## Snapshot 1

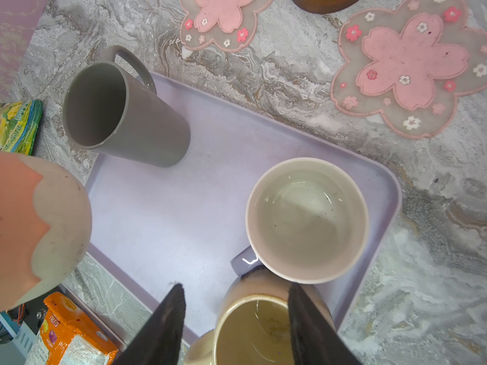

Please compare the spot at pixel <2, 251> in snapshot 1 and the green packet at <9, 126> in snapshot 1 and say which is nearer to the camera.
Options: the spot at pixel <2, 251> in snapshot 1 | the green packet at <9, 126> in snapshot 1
the spot at pixel <2, 251> in snapshot 1
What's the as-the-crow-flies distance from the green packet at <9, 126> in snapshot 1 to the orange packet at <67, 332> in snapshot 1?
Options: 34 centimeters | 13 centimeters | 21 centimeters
34 centimeters
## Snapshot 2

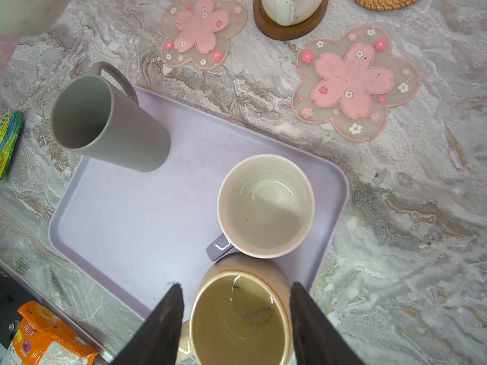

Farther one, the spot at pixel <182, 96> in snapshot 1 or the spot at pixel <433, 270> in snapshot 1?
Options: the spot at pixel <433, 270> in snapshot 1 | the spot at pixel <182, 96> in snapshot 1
the spot at pixel <182, 96> in snapshot 1
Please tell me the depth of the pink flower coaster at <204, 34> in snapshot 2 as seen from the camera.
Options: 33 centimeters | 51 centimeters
33 centimeters
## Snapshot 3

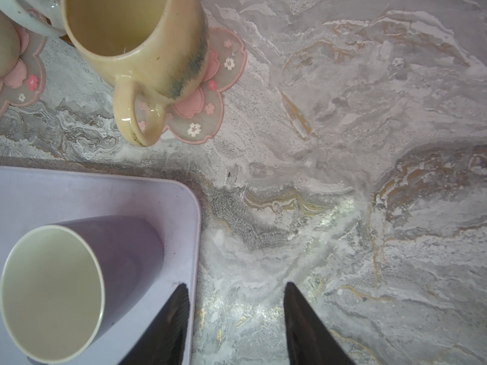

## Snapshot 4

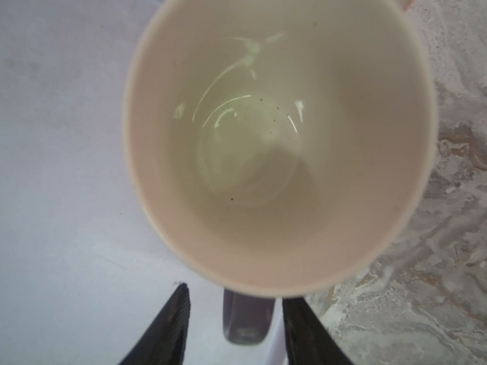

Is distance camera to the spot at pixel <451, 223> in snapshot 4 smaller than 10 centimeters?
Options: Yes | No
No
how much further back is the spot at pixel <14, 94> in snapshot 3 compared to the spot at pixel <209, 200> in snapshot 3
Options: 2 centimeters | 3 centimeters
3 centimeters
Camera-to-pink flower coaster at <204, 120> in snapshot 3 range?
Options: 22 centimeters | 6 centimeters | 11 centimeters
22 centimeters
